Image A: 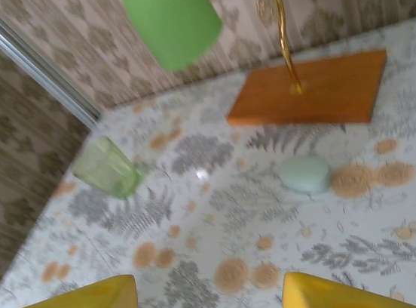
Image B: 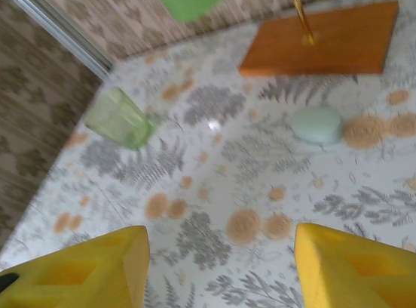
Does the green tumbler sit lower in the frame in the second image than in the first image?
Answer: no
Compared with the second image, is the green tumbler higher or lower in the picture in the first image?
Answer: lower
